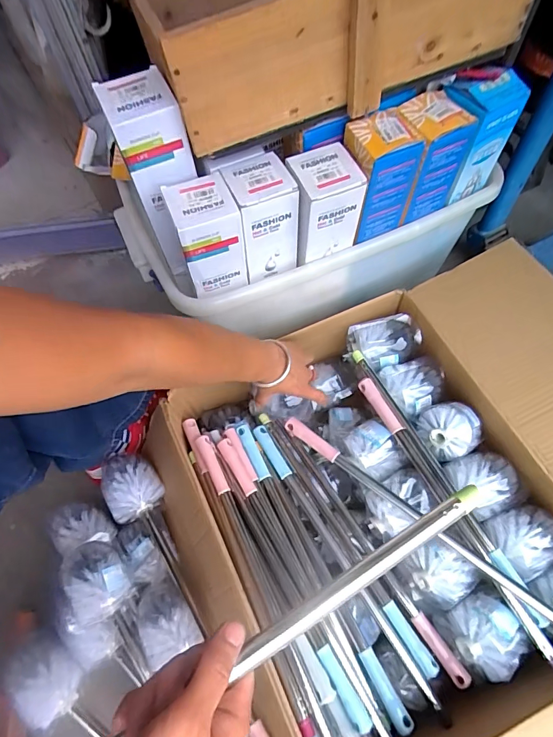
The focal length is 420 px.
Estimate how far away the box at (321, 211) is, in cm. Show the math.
Edge pixels: (327, 144), (327, 256)
Physical span ≈ 15.2 cm
Span in pixels = 256 − 144 = 112 px
Depth = focal length × physical span / span in pixels = 420 × 15.2 / 112 = 57.0 cm
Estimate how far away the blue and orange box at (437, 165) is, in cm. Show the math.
Edge pixels: (435, 90), (438, 210)
Physical span ≈ 16.8 cm
Span in pixels = √((438 − 435)² + (210 − 90)²) = 120 px
Depth = focal length × physical span / span in pixels = 420 × 16.8 / 120 = 58.8 cm
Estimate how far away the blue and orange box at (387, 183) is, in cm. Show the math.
Edge pixels: (380, 111), (394, 229)
Physical span ≈ 16.3 cm
Span in pixels = √((394 − 380)² + (229 − 111)²) = 119 px
Depth = focal length × physical span / span in pixels = 420 × 16.3 / 119 = 57.5 cm
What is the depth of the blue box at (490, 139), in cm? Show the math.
Edge pixels: (455, 79), (460, 200)
Physical span ≈ 17.4 cm
Span in pixels = √((460 − 455)² + (200 − 79)²) = 121 px
Depth = focal length × physical span / span in pixels = 420 × 17.4 / 121 = 60.4 cm
